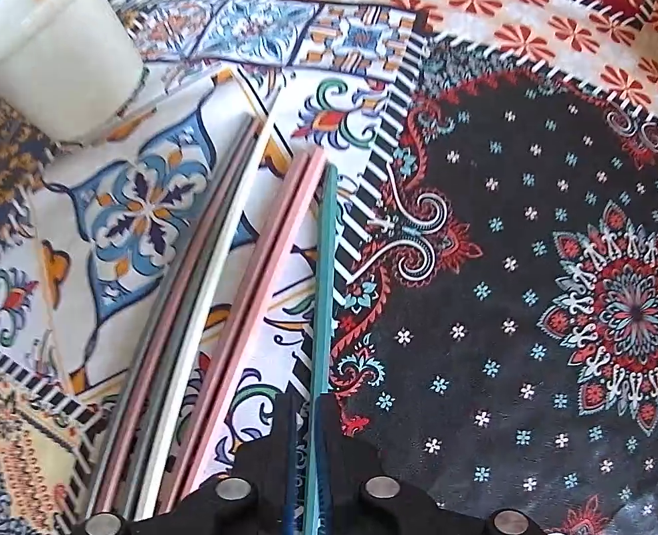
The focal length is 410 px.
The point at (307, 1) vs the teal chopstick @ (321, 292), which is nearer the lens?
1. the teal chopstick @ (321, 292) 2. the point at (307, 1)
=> 1
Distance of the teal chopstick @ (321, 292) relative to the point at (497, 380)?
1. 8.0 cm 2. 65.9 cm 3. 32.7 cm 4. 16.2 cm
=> 1
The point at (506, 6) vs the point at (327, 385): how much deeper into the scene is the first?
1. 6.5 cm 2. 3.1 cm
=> 1
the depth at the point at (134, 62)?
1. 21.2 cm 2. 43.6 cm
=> 1
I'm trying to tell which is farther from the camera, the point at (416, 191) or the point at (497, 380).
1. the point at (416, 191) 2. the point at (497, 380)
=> 1
